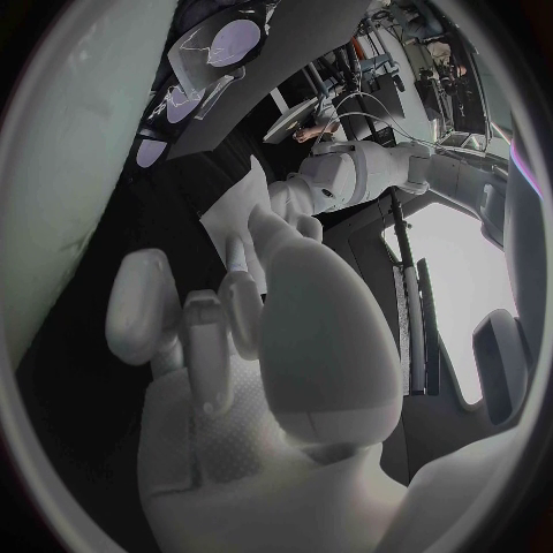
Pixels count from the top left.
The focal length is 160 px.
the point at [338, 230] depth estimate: 257.4 centimetres.
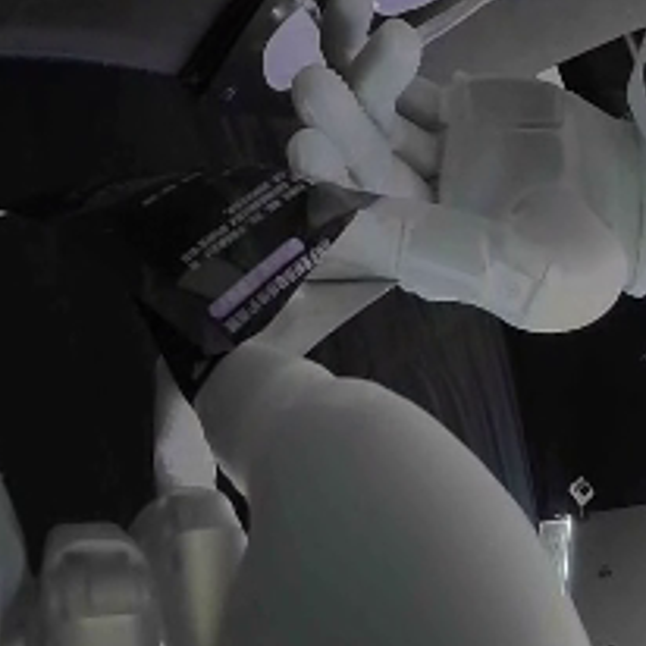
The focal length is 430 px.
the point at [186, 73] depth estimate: 28.3 centimetres.
